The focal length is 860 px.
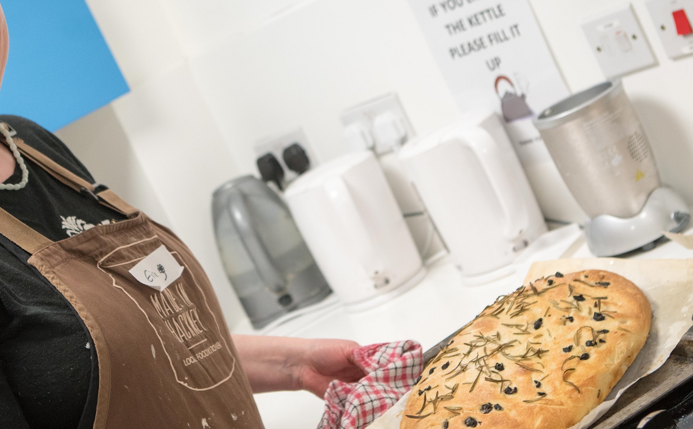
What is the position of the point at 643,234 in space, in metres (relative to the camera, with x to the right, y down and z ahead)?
(0.45, 0.03, 1.33)

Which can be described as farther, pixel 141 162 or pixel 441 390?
pixel 141 162

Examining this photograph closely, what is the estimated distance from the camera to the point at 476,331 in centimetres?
107

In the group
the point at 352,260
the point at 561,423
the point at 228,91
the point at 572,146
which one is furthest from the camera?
the point at 228,91

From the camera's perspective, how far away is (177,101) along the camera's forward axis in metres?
1.91

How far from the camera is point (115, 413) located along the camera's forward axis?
2.91 ft

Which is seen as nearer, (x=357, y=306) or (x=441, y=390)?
(x=441, y=390)

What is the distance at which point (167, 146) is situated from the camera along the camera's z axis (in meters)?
1.89

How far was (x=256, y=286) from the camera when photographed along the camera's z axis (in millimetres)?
1822

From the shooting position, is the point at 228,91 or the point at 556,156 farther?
the point at 228,91

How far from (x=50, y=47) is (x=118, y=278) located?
0.83 metres

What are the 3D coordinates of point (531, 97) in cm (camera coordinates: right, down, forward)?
(33, -21, 153)

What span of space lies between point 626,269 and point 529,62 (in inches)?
20.1

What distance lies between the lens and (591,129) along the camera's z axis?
52.1 inches

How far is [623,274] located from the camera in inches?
44.2

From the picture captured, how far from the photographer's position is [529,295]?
3.57ft

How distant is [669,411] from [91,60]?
51.2 inches

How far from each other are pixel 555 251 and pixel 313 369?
0.47 m

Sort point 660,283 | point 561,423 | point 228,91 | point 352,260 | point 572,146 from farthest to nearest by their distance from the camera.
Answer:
point 228,91
point 352,260
point 572,146
point 660,283
point 561,423

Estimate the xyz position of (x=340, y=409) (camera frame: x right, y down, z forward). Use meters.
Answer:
(-0.01, 0.25, 1.12)

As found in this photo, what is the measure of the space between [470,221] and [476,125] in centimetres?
16

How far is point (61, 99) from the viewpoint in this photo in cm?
165

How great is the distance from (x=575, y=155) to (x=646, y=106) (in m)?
0.18
